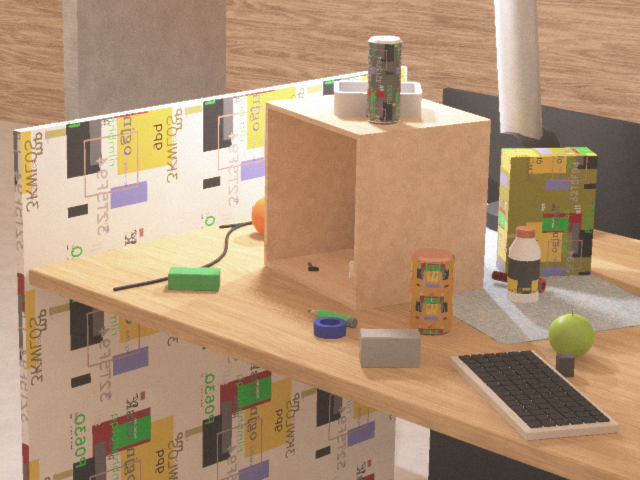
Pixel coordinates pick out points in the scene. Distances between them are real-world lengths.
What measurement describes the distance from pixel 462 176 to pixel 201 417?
81.5cm

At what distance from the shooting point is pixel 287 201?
3.040 m

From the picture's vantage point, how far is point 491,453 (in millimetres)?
3801

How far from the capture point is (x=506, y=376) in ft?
8.209

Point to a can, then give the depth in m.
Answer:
(432, 291), 2.691 m

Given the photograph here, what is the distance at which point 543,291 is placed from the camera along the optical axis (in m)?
2.930

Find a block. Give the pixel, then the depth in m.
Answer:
(194, 279), 2.907 m

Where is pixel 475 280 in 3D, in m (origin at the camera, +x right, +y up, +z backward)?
(0.255, -0.066, -2.932)

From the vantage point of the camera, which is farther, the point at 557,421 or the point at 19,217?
the point at 19,217

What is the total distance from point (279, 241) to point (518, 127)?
518mm

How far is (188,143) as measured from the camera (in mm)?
3217

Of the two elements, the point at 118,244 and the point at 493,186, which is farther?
the point at 493,186

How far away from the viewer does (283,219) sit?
9.990 ft

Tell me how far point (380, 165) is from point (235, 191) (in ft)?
1.987

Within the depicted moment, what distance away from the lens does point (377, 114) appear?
2.812 m

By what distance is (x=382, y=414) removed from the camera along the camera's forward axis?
12.373 feet

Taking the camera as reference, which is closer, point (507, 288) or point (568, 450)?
point (568, 450)

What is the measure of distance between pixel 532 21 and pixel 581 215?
1.375ft

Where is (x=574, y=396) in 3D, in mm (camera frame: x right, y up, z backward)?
(345, -212, -2424)
